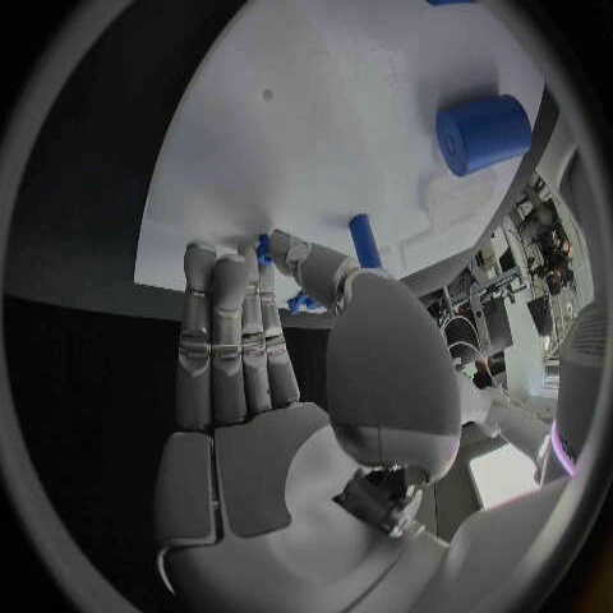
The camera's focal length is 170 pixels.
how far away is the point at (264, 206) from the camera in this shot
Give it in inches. 4.1 inches
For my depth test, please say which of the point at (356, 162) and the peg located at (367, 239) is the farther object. the peg located at (367, 239)
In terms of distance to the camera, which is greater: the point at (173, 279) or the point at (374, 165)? the point at (173, 279)
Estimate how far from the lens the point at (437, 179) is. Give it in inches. 4.0 inches
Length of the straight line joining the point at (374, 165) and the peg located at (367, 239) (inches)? 1.7 inches
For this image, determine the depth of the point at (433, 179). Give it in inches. 4.0 inches
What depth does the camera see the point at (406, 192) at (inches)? 4.5 inches
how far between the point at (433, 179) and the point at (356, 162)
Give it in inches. 3.0 inches
